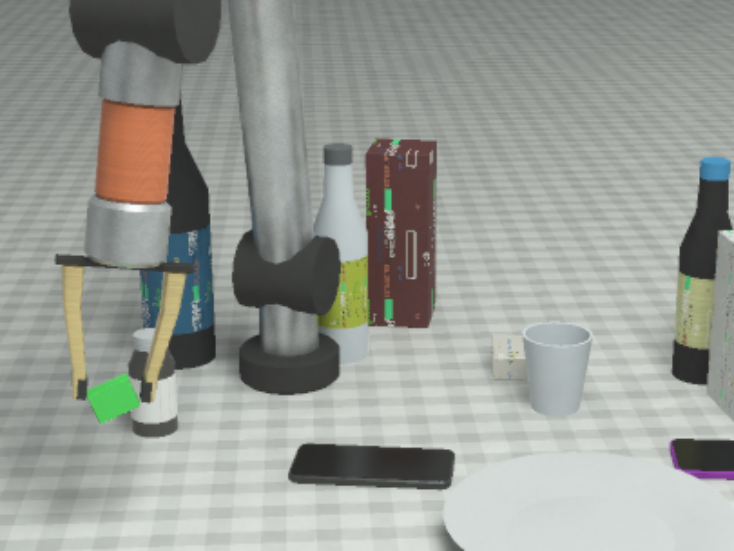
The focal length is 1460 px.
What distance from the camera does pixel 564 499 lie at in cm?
125.2

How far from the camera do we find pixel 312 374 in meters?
1.483

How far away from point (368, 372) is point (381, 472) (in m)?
0.256

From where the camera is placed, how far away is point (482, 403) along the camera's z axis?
1461mm

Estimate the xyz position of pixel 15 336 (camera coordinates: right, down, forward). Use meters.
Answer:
(-0.395, 0.068, 1.655)

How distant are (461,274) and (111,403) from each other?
761mm

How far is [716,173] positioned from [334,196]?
1.280 feet

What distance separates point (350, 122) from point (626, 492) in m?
1.546

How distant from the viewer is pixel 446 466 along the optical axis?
130.6 centimetres

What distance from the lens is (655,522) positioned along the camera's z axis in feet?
3.968

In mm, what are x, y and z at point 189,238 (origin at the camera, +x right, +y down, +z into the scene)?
(-183, -38, 1515)

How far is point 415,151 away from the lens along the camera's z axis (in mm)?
1620

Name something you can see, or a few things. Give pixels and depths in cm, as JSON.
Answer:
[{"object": "bottle", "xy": [165, 406], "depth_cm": 138.7}, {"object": "block", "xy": [113, 397], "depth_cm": 117.0}, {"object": "box", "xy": [508, 357], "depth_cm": 151.2}]

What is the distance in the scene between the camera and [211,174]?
7.682 ft

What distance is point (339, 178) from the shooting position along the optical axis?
4.976ft
